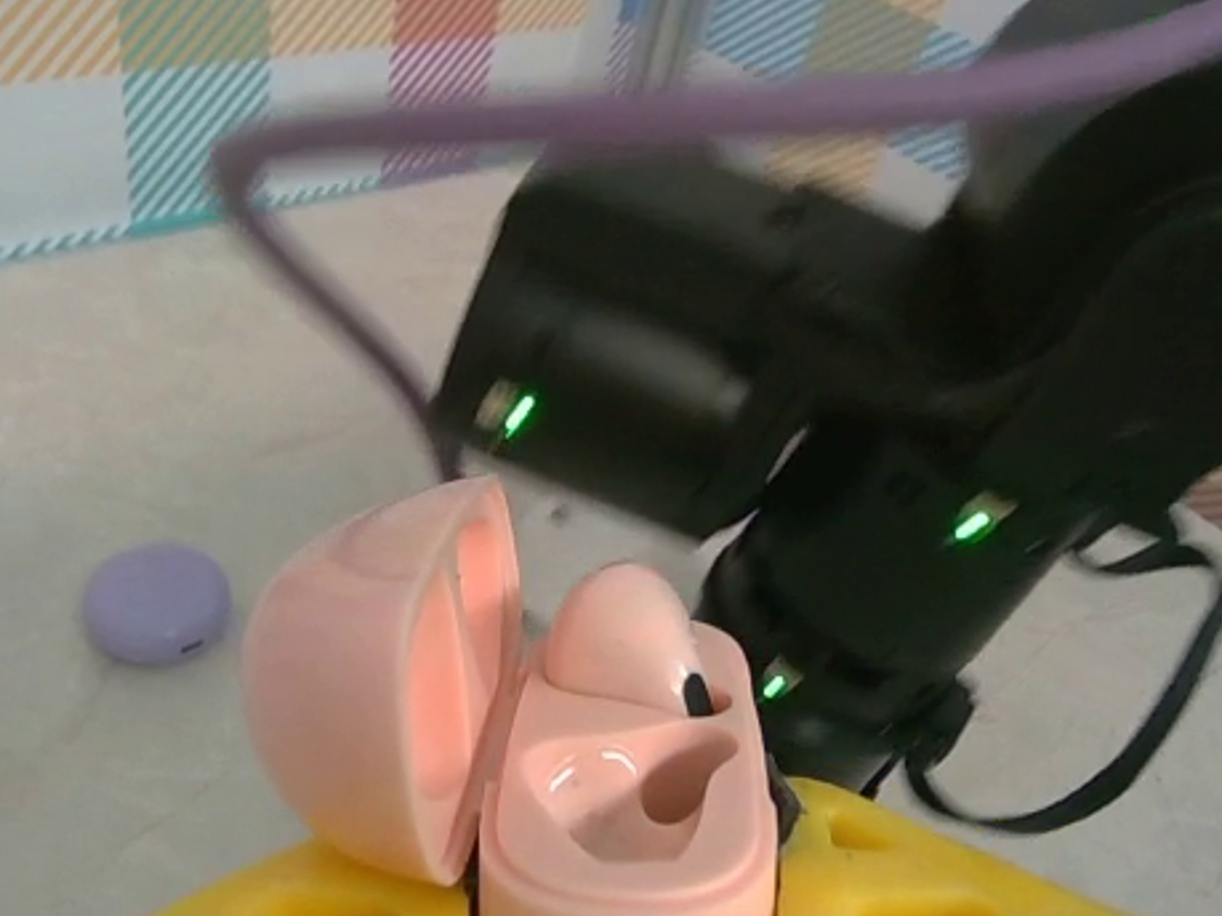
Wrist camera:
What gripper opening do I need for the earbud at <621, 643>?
0.5 inches.
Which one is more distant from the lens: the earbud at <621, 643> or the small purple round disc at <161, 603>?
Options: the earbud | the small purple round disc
the small purple round disc
